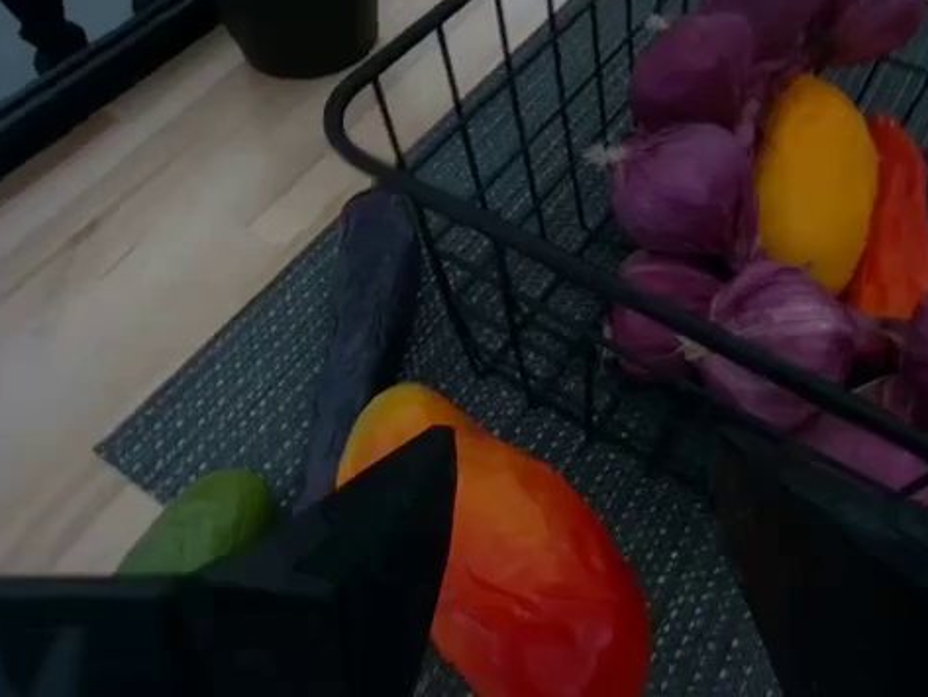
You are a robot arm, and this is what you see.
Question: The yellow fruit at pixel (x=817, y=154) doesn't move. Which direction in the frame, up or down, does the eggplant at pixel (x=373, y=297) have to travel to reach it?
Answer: up

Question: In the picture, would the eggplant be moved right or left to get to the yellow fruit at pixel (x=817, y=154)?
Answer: right

